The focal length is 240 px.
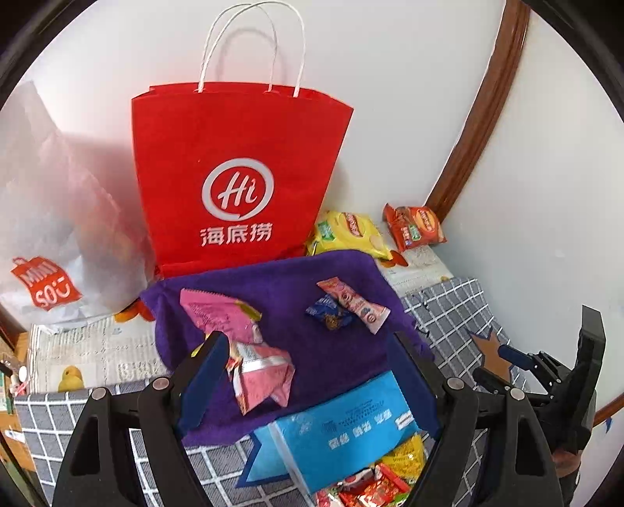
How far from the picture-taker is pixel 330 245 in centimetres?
41.3

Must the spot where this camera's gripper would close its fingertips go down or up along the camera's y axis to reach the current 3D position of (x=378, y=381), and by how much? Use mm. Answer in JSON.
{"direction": "down", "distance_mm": 90}

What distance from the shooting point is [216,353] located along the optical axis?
0.306ft

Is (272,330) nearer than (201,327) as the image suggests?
No

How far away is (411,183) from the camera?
55.2cm

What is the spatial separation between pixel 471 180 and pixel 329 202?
16.95 inches

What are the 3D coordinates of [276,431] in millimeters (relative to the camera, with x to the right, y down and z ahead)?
(-30, 156, 193)

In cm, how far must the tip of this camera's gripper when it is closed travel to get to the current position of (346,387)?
16.3

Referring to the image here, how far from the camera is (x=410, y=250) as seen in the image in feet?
1.785

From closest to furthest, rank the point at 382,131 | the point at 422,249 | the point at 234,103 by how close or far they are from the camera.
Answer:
1. the point at 234,103
2. the point at 382,131
3. the point at 422,249

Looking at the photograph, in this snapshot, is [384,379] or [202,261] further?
[202,261]

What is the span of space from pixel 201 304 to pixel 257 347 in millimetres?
79

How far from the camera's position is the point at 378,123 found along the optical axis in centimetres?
37.8

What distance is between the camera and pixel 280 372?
0.223 m

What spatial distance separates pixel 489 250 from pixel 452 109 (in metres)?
0.384

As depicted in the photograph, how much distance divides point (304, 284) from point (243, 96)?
0.285 m

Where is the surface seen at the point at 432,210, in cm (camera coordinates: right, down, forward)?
(37.6, -18.2, 63.7)

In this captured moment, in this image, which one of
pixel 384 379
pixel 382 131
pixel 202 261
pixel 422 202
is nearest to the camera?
pixel 384 379

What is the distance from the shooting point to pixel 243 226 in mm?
296

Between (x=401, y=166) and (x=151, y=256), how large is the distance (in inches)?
21.06

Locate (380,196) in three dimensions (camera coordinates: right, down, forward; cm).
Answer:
(17.4, -17.8, 53.8)

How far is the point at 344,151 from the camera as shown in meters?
0.404

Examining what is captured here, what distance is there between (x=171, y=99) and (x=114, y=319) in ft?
0.967

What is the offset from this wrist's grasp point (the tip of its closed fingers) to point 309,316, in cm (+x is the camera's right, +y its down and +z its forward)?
(0.2, 3.2, 21.5)

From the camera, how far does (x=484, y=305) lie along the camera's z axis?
0.493 m

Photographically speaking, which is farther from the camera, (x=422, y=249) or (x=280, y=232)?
(x=422, y=249)

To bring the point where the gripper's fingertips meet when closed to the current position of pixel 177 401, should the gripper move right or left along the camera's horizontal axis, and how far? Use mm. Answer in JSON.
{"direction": "left", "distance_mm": 42}
